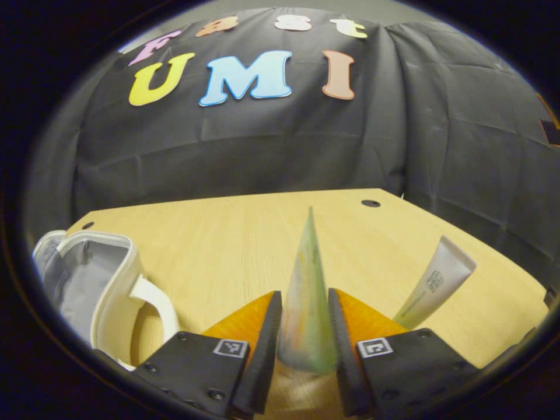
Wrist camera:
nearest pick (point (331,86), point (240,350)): point (240,350)
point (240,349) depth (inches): 2.5
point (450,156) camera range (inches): 23.6
